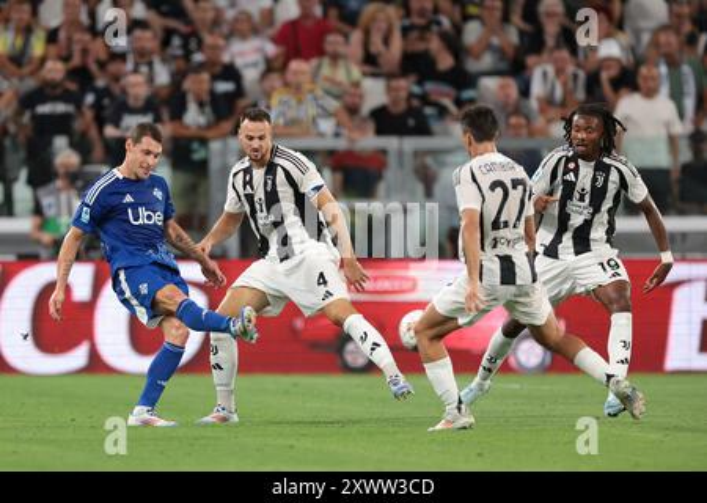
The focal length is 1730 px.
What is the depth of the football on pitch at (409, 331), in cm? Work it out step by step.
Opposite edges: (416, 309), (408, 349)
True size ≈ 27.0 cm
Size in pixels = sqrt((416 - 408)^2 + (349 - 309)^2) = 41 px
Depth = focal length * true size / size in pixels = 1730 * 27.0 / 41 = 1139.3 cm
